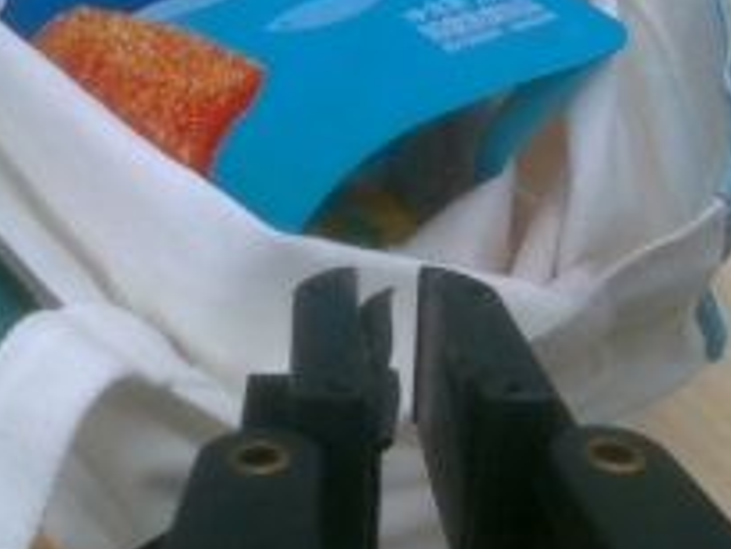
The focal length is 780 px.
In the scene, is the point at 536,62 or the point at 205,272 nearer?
the point at 205,272

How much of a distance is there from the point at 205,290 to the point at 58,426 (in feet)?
0.137

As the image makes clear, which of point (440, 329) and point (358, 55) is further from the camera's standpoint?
point (358, 55)

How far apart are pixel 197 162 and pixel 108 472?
0.217ft

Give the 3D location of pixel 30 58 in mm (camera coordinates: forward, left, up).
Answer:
(162, 72, 46)

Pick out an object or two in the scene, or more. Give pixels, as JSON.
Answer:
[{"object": "rim fabric", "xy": [276, 294]}]

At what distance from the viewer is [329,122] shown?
0.159m

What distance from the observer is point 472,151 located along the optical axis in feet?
0.616

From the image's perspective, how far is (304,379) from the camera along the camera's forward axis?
7.7 cm

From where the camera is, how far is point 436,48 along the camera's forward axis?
17.6 cm

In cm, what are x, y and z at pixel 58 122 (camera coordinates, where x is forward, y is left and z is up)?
(15.8, 6.4, 3.2)

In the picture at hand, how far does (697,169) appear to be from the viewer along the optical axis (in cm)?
17.4

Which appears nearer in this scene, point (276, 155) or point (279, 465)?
point (279, 465)

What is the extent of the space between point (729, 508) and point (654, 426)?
2.9 centimetres

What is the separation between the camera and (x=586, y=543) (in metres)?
0.062

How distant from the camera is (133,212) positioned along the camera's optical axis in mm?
151

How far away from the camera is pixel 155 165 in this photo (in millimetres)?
150
